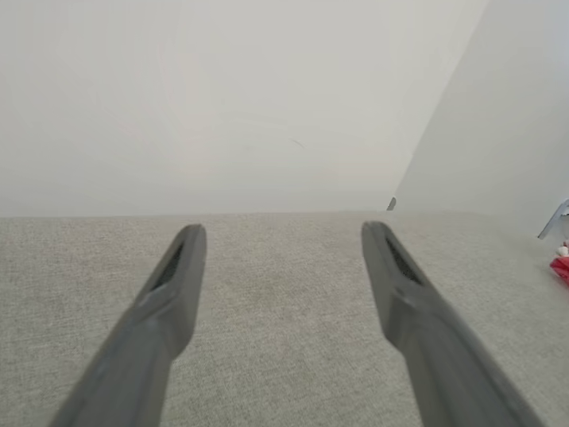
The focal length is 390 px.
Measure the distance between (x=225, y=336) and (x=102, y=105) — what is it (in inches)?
10.71

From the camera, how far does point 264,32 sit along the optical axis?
1.354 feet

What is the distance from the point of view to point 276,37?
42.2cm

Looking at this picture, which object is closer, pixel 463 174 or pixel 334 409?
pixel 334 409

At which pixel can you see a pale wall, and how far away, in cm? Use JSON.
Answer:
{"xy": [97, 60], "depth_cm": 34.7}

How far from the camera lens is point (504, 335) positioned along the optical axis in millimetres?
292

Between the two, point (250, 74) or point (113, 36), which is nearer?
point (113, 36)

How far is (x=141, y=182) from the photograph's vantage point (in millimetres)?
442

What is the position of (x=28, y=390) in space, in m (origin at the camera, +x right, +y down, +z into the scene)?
(-0.107, 0.074, 0.169)

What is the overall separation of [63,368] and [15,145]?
0.265m

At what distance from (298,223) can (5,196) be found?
283mm

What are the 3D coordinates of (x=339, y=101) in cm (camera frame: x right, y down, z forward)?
(7.5, -15.3, 52.2)

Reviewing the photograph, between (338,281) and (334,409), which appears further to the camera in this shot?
(338,281)

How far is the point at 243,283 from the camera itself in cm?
26.2

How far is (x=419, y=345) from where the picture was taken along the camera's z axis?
7.4cm

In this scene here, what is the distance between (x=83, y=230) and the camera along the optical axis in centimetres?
27.2

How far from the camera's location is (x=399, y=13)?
19.16 inches

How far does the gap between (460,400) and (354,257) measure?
264mm
